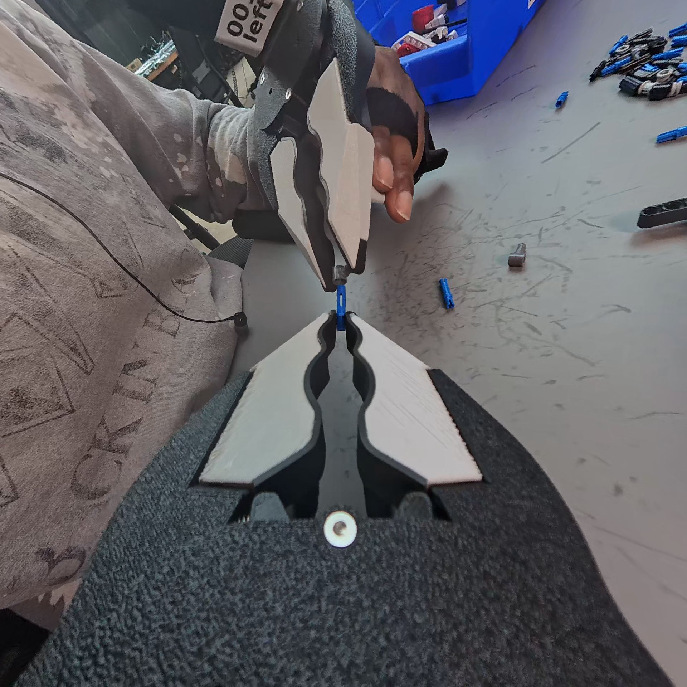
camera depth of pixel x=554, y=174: 7.9 inches
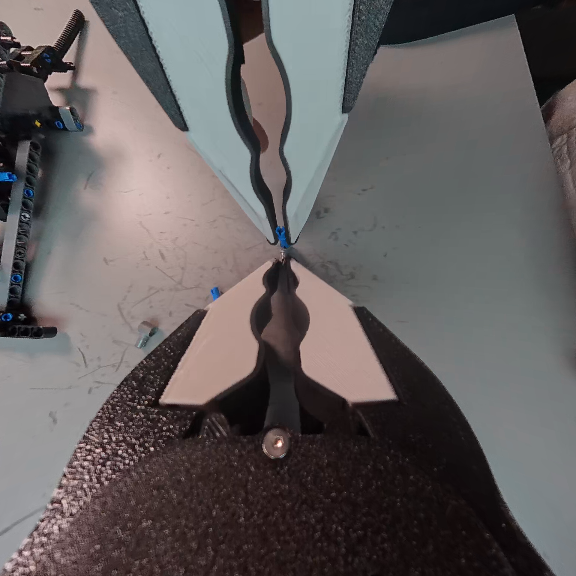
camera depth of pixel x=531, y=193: 6.1 inches
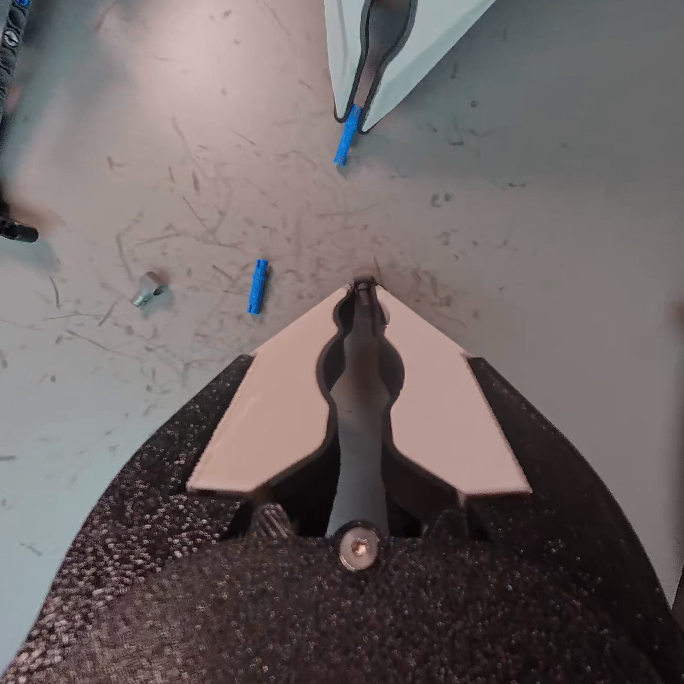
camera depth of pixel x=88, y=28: 6.1 inches
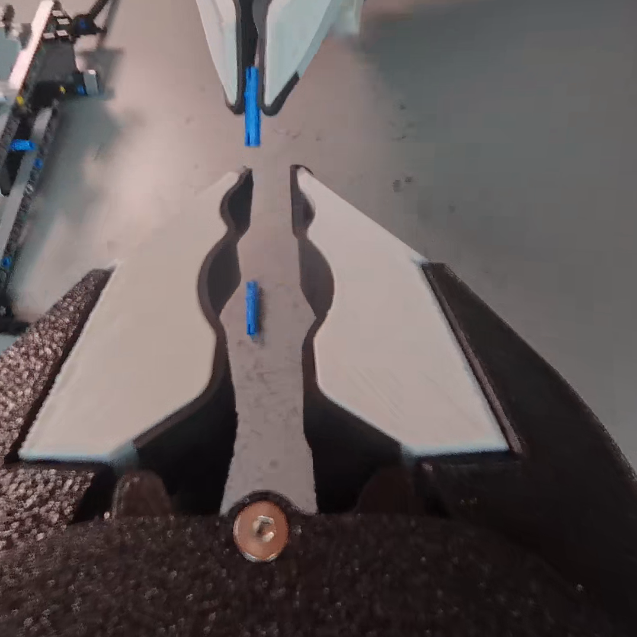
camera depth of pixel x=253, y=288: 8.1 inches
